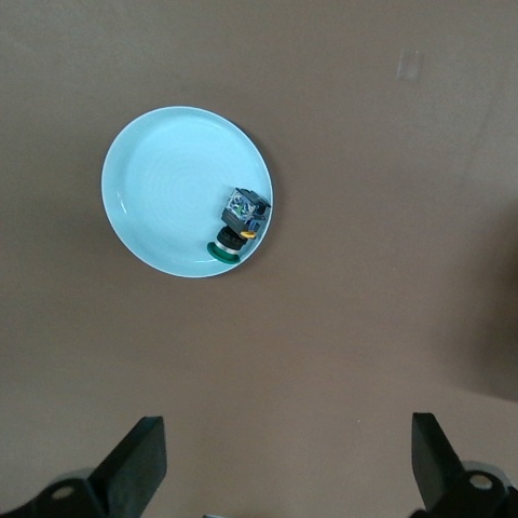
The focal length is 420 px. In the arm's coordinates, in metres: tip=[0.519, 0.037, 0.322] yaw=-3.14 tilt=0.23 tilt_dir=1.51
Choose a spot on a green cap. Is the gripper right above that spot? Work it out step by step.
Green cap: pixel (240, 227)
Going straight down, the gripper lands at: (312, 228)
Offset right in the image: about -0.075 m
Offset up in the image: about 0.011 m
Image right, in the arm's axes = (cos(yaw), sin(yaw)) = (cos(-3.14), sin(-3.14)) = (-1.000, -0.002)
Image up, in the arm's axes = (-sin(yaw), cos(yaw)) = (0.002, -1.000)
Move = offset right * image right + offset up * image up = -0.075 * (-1.000, -0.002) + 0.011 * (0.002, -1.000) = (0.075, -0.011) m
Target = tip + move = (0.519, 0.037) + (0.075, -0.011) = (0.594, 0.026) m
Length of the move = sqrt(0.075^2 + (-0.011)^2) = 0.076 m
Lined up (within 0.02 m)? 0.076 >= 0.02, so no
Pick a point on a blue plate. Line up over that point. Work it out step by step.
Blue plate: pixel (159, 200)
Going straight down, the gripper lands at: (312, 228)
Offset right in the image: about -0.171 m
Offset up in the image: about 0.036 m
Image right, in the arm's axes = (cos(yaw), sin(yaw)) = (cos(-3.14), sin(-3.14)) = (-1.000, -0.002)
Image up, in the arm's axes = (-sin(yaw), cos(yaw)) = (0.002, -1.000)
Move = offset right * image right + offset up * image up = -0.171 * (-1.000, -0.002) + 0.036 * (0.002, -1.000) = (0.171, -0.036) m
Target = tip + move = (0.519, 0.037) + (0.171, -0.036) = (0.690, 0.001) m
Length of the move = sqrt(0.171^2 + (-0.036)^2) = 0.175 m
Lined up to begin with (within 0.02 m)? 0.175 >= 0.02, so no
